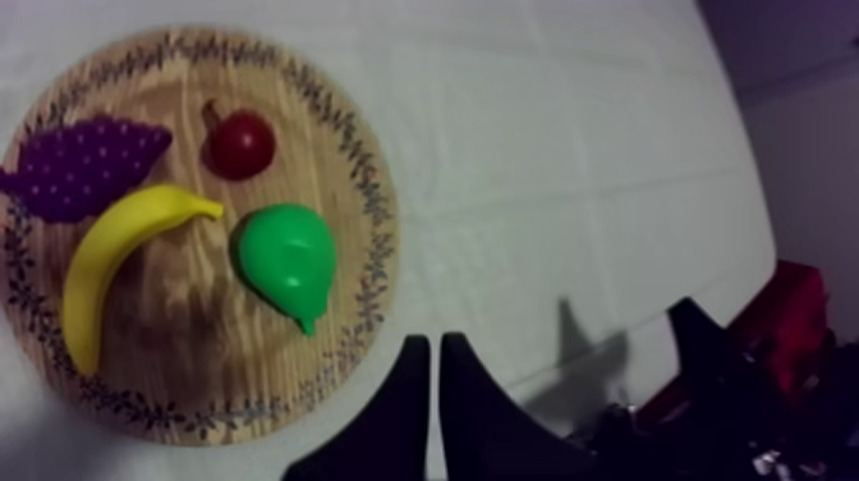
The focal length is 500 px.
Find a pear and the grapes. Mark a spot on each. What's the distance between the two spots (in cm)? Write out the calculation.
Pear: at (288, 260), depth: about 31.8 cm
Grapes: at (83, 168), depth: about 25.9 cm
Offset in the image plane: about 14.2 cm
Depth offset = 31.8 - 25.9 = 5.9 cm
Distance = sqrt(offset in the image plane^2 + depth offset^2) = sqrt(14.2^2 + 5.9^2) = 15.4 cm
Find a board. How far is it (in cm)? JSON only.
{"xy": [380, 261], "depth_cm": 40.4}
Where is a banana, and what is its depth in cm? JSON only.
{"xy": [108, 270], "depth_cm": 27.5}
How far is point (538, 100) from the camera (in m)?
0.549
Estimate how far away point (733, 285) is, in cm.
74.5
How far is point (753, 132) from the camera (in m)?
1.574
